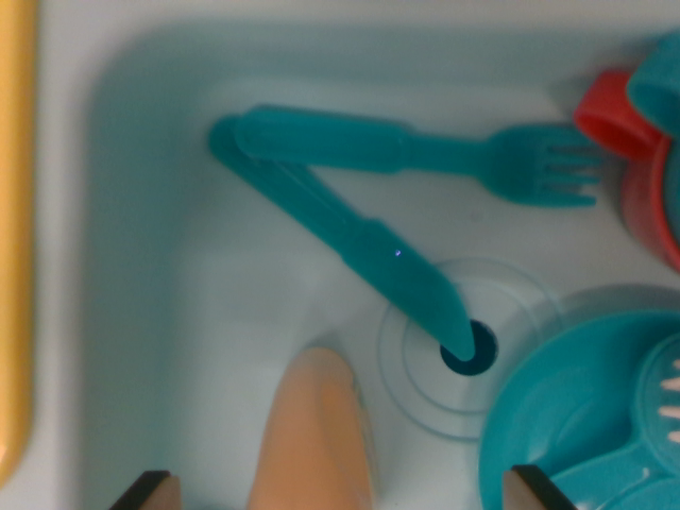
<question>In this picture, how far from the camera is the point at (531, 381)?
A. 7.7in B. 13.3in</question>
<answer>A</answer>
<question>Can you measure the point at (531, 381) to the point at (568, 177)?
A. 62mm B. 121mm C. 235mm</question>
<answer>A</answer>
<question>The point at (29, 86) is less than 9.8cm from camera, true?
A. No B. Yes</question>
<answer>A</answer>
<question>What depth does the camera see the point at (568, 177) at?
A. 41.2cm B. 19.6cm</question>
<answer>B</answer>
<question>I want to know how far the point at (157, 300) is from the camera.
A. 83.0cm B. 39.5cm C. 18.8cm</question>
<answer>C</answer>
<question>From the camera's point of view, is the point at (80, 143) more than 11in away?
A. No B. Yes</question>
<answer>A</answer>
